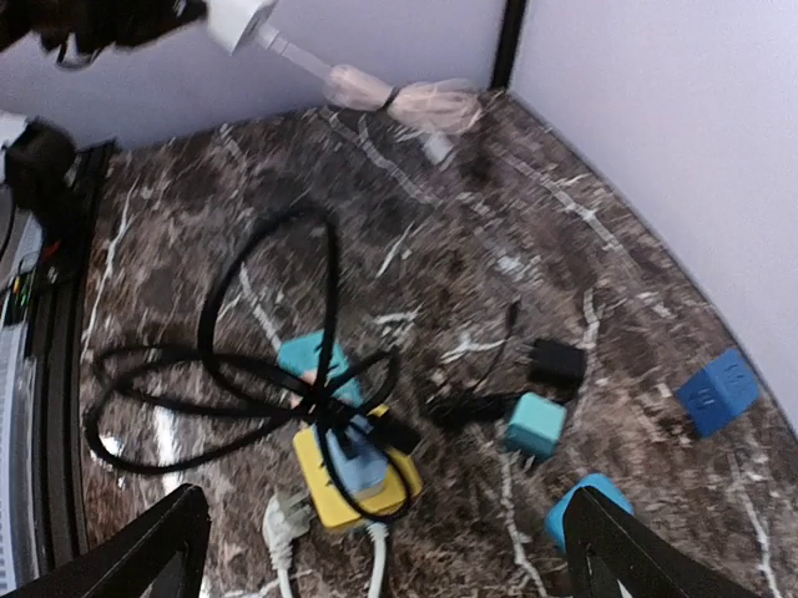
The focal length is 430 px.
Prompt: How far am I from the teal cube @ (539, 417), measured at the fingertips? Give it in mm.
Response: about 259 millimetres

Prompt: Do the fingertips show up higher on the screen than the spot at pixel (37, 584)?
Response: yes

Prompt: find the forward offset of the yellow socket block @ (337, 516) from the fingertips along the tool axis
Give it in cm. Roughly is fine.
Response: about 8 centimetres

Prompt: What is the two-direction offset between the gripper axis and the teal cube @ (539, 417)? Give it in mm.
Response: 121 millimetres to the right; 135 millimetres down

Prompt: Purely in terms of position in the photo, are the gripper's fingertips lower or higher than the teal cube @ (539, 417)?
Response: lower

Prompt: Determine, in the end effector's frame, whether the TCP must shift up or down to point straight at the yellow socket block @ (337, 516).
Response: down

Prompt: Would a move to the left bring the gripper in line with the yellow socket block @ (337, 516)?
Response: yes

